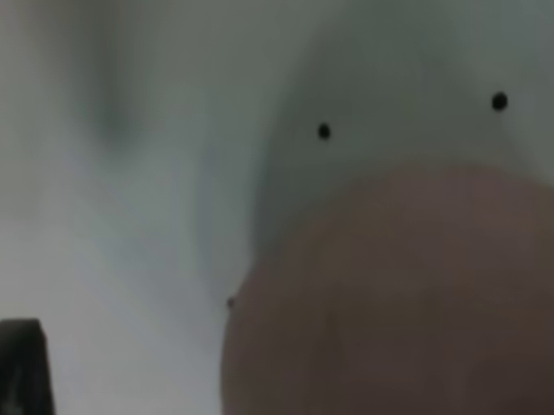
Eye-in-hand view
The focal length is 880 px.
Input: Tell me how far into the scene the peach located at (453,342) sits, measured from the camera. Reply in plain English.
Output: From the viewpoint of this photo, the peach located at (453,342) is 11.0 cm away.
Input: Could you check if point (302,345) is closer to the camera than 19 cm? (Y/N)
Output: Y
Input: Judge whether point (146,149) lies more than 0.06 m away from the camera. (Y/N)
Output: Y
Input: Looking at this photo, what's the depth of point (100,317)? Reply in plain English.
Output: The distance between the lens and point (100,317) is 15.9 cm.
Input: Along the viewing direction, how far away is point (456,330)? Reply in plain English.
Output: The distance between the lens and point (456,330) is 11.0 cm.
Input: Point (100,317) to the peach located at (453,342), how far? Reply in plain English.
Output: Going straight from point (100,317) to the peach located at (453,342) covers 7.2 cm.
